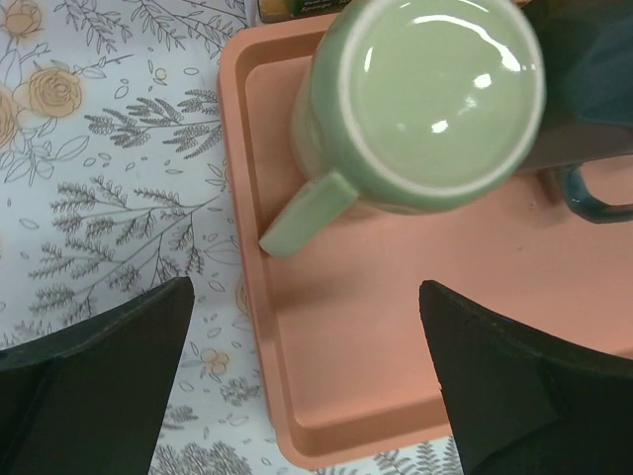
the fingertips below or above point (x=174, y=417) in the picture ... Above
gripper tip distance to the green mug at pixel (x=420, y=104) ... 3.0in
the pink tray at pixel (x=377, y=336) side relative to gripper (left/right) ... Right
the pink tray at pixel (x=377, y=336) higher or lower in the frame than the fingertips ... Lower
